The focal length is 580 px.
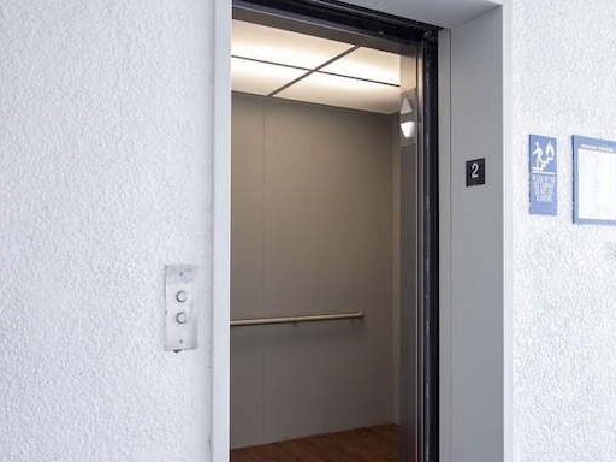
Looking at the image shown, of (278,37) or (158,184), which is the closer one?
(158,184)

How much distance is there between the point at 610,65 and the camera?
242 centimetres

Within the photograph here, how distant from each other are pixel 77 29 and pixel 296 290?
2.85 meters

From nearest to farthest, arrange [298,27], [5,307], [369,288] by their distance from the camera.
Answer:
[5,307], [298,27], [369,288]

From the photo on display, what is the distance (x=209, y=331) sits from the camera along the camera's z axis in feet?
5.12

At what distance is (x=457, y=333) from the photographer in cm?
218

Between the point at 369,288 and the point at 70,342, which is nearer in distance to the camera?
the point at 70,342

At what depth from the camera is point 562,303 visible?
7.24ft

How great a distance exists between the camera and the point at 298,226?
4.12 m

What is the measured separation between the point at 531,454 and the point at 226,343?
1.28 m

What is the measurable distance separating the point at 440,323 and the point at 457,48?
1.06 m

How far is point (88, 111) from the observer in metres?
1.44

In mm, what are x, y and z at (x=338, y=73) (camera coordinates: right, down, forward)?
(180, -920, 3421)

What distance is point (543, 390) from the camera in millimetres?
2140

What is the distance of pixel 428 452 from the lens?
7.39 ft

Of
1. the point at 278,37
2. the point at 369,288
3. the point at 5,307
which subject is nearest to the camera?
the point at 5,307

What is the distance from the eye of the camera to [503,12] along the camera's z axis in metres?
2.09

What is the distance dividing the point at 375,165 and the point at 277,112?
89 centimetres

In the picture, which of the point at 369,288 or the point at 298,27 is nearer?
the point at 298,27

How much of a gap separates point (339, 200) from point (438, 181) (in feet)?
6.64

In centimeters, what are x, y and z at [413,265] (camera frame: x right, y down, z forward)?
(43, 14, 235)

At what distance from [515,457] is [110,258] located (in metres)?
1.57

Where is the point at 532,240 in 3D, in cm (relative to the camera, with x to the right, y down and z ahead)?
(83, 3, 213)
